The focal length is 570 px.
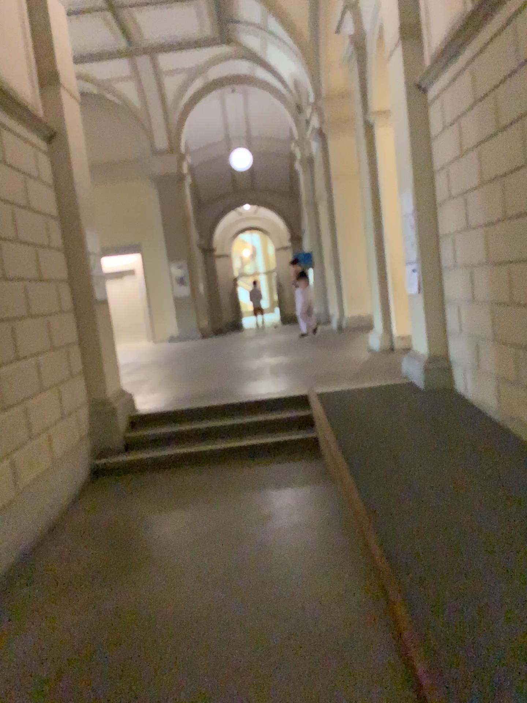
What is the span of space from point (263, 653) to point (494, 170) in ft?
10.6

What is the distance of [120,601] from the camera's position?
2.90m

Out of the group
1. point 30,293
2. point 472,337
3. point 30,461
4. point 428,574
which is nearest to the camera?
point 428,574

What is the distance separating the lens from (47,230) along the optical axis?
471cm

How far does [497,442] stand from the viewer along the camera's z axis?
3938mm

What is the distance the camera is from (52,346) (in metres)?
4.63

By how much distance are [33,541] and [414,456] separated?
2.58 meters

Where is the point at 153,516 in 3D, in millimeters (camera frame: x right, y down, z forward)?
(-771, 1160, 3992)

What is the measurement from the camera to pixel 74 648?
8.36 ft

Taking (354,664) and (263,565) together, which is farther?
(263,565)

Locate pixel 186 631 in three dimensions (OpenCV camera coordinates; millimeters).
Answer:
(-348, 1260, 2564)

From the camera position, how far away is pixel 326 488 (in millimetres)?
4125

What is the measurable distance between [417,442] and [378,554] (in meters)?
1.51

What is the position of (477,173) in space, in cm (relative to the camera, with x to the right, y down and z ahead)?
(152, -125, 408)

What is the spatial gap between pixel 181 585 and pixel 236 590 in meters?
0.32

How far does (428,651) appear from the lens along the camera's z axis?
2152mm

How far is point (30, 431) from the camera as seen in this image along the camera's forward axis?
3979 millimetres

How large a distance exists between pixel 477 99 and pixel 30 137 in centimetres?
331

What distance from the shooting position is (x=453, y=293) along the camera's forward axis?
190 inches

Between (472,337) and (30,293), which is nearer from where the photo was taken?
(30,293)

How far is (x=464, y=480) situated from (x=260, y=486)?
1537 millimetres

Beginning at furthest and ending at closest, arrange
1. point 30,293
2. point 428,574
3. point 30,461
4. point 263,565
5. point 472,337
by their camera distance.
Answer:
1. point 472,337
2. point 30,293
3. point 30,461
4. point 263,565
5. point 428,574

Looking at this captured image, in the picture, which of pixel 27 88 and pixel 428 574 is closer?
pixel 428 574
